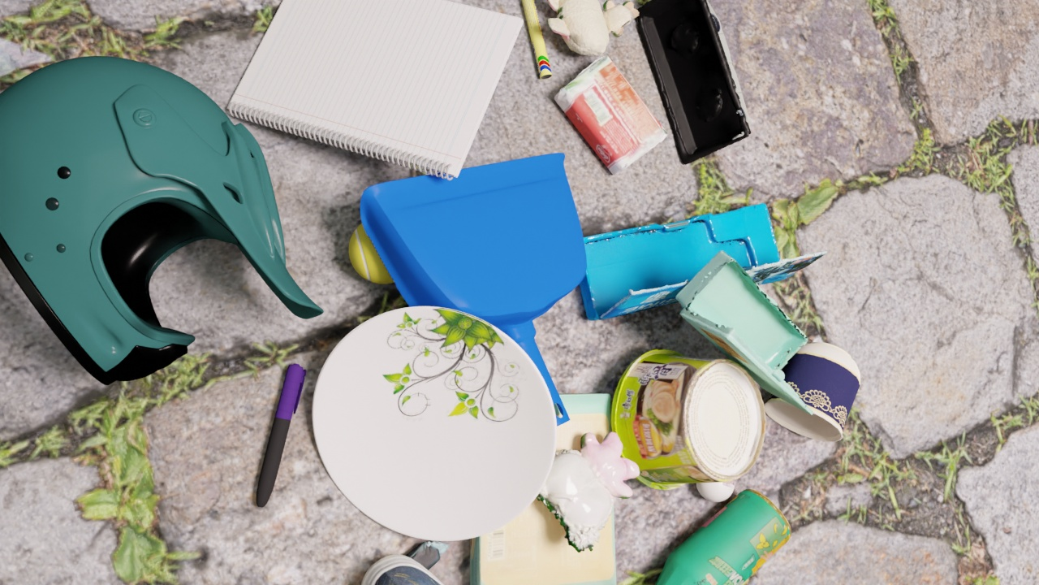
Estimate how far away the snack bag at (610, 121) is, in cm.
82.9
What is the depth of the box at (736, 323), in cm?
73.7
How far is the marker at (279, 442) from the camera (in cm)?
69.5
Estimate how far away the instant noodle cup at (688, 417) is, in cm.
75.4
